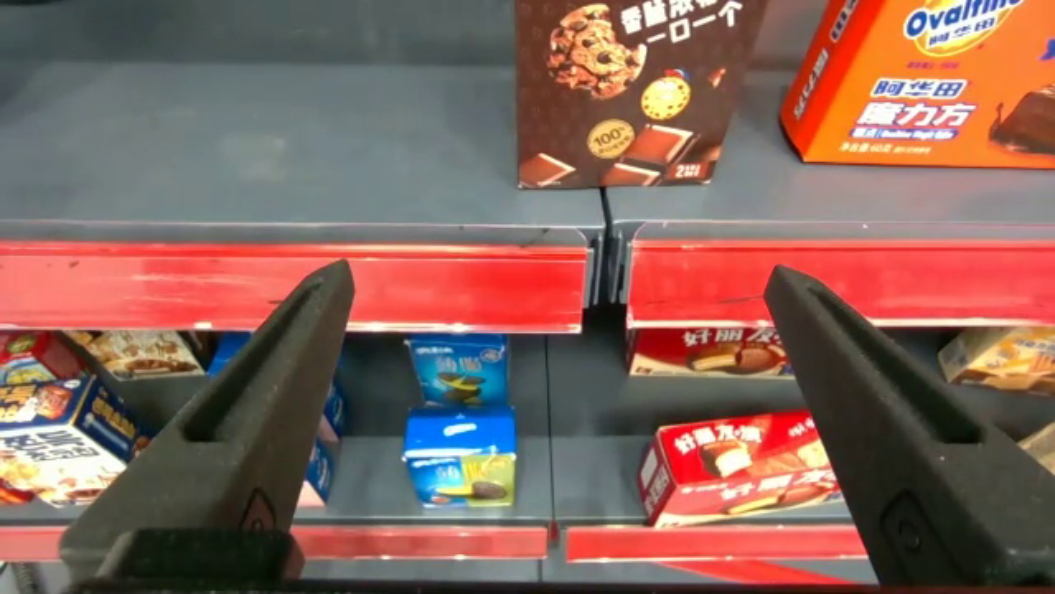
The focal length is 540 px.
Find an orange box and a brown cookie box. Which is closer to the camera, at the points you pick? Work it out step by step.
Orange box: at (925, 84), depth ≈ 21.6 cm
Brown cookie box: at (632, 66), depth ≈ 19.5 cm
Compare the depths: 19.5 < 21.6
Closer to the camera: brown cookie box
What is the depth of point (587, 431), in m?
0.56
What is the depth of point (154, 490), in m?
0.07
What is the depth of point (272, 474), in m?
0.08
